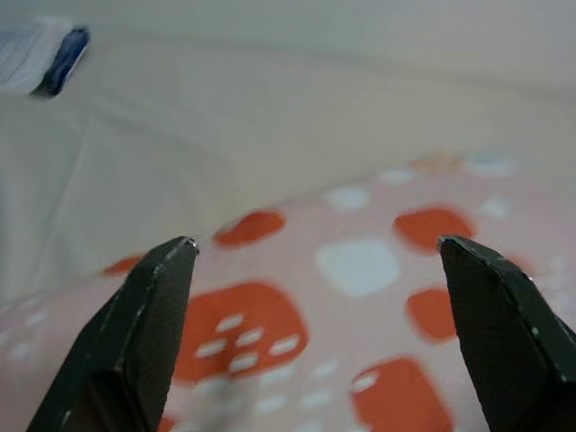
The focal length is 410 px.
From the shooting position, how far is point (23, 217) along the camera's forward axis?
0.487 metres

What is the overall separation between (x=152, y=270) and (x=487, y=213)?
1.081ft

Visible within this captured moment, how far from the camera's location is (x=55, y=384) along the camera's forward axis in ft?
0.212

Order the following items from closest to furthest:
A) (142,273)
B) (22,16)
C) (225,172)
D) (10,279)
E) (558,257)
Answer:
1. (142,273)
2. (558,257)
3. (10,279)
4. (225,172)
5. (22,16)

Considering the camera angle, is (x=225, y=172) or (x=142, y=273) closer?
(x=142, y=273)

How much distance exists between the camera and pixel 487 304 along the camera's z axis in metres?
0.085

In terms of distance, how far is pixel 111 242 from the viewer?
0.469 m

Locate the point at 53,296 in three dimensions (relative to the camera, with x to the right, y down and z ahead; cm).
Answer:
(-16.4, 5.7, 28.6)

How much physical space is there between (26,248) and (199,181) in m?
0.212

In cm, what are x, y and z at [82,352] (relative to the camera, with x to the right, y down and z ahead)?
(-3.4, 2.3, 6.8)

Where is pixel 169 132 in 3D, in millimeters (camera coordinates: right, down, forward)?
(-175, -124, 600)

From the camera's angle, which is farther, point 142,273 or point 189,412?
point 189,412

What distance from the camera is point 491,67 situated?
31.68 inches

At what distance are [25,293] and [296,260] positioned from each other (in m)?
0.312

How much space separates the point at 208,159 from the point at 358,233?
0.320m

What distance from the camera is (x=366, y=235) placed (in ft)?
1.016

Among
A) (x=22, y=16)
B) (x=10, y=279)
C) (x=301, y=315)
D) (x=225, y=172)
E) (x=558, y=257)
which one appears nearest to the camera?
(x=301, y=315)

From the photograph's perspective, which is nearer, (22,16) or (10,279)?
(10,279)

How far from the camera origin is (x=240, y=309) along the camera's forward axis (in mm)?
263

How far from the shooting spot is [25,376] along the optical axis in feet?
0.794

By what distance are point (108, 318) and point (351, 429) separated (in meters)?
0.188

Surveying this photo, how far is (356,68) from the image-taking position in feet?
2.543

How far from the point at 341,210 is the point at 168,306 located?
25.3cm
